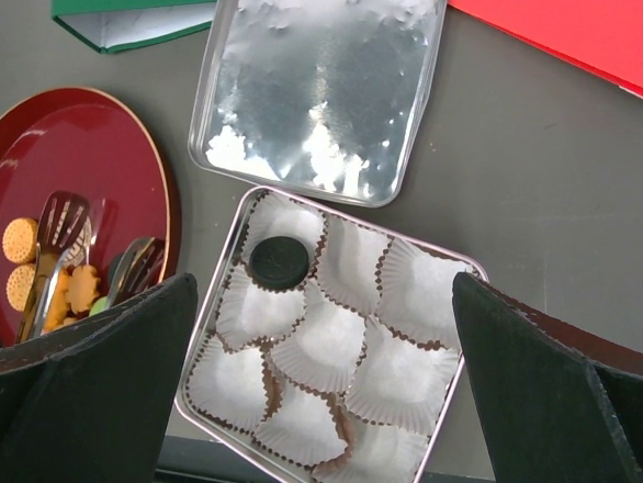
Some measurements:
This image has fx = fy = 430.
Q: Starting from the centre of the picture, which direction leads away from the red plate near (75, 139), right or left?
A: right
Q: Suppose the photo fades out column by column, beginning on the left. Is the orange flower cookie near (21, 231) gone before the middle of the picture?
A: yes
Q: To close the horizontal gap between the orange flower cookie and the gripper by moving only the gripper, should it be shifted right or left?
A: left
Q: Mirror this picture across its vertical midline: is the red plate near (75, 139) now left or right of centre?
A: right
